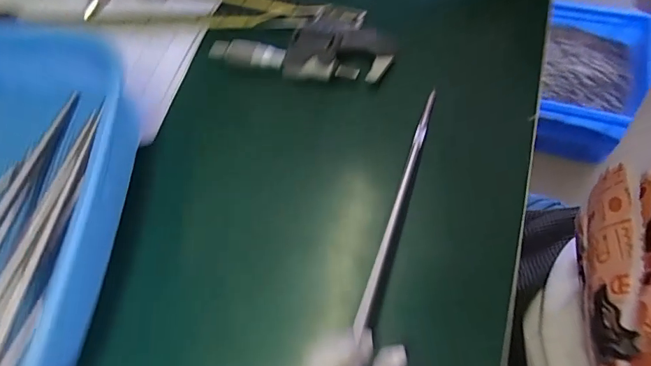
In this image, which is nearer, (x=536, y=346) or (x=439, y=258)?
(x=536, y=346)

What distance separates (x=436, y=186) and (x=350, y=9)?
0.636 ft

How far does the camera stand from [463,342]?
0.433 metres

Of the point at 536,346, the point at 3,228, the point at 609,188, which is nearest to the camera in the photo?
the point at 609,188

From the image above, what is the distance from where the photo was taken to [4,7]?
1.443 ft

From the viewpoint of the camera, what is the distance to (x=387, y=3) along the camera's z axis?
0.404 m

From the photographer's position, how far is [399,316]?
442 mm

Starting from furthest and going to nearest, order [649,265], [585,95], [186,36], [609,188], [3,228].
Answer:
[585,95]
[186,36]
[3,228]
[609,188]
[649,265]

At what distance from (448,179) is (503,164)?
5.7 cm

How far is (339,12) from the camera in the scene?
40.5 centimetres

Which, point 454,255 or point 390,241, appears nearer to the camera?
point 390,241

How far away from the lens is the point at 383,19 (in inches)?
15.82

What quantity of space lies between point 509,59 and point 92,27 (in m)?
0.405

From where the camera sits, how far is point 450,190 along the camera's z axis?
443 millimetres

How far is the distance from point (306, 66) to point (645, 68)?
92.0 cm

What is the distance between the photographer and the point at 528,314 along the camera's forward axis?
379 millimetres

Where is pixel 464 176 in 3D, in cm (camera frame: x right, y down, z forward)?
(14.2, -0.7, 43.9)

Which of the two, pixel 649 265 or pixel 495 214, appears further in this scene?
pixel 495 214

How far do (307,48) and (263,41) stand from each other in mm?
43

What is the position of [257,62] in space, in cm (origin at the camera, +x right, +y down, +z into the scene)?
(-6.1, -10.8, 38.6)

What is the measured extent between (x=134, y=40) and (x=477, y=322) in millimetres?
438

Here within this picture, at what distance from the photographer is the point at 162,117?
0.408 m

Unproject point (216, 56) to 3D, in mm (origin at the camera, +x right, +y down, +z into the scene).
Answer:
(-102, -118, 404)
